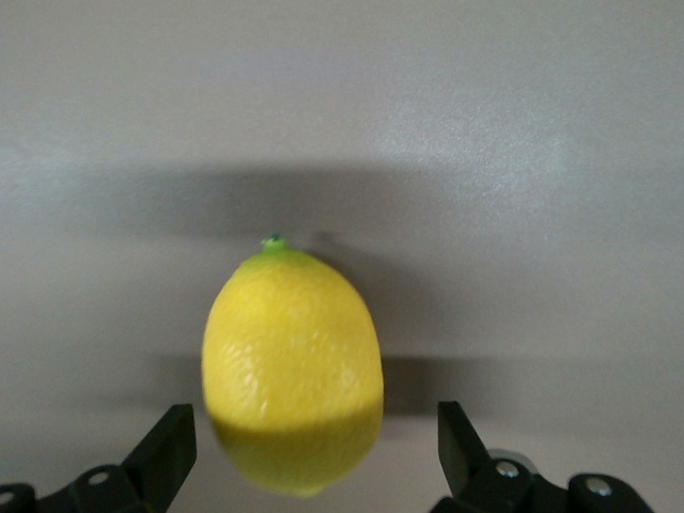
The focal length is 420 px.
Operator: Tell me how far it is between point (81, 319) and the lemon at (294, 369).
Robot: roughly 13.0 centimeters
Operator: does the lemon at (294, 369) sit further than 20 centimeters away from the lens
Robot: No
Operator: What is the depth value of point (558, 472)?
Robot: Somewhere near 18.6 centimeters.
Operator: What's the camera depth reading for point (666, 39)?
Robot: Roughly 15.0 centimeters from the viewpoint.
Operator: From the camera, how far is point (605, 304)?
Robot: Depth: 17.0 centimeters.
